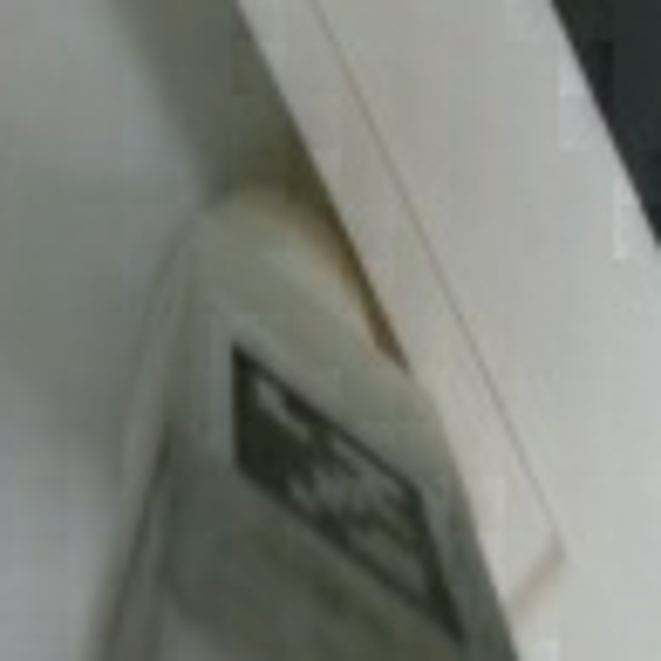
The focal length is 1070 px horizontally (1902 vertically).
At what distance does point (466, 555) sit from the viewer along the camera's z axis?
0.335 ft

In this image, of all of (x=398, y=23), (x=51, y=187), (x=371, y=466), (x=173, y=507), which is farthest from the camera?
(x=51, y=187)

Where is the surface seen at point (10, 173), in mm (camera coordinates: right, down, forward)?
(-46, -13, 151)

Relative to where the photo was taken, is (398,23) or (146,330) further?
(146,330)

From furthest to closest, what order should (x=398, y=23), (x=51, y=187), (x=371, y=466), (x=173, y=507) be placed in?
(x=51, y=187) > (x=398, y=23) > (x=371, y=466) > (x=173, y=507)

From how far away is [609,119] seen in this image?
15.6 cm

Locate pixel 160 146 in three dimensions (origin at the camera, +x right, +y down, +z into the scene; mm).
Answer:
(-24, -15, 151)

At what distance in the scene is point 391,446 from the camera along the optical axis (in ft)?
0.346

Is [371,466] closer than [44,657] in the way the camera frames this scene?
Yes

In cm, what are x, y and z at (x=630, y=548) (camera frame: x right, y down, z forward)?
(3.6, 1.5, 13.3)

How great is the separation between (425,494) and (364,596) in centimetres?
2.5

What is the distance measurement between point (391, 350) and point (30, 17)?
0.059 meters

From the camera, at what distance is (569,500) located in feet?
0.431

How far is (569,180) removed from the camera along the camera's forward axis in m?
0.125

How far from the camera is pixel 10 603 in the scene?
0.160 m

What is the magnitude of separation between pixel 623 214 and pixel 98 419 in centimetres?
7.5

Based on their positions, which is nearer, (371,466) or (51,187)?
(371,466)

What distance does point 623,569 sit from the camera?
13.3cm

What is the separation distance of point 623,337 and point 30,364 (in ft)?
0.269

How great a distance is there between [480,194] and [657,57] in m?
0.043

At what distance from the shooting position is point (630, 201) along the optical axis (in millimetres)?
126

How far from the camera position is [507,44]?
0.123 meters

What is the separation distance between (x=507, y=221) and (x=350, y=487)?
0.039 m
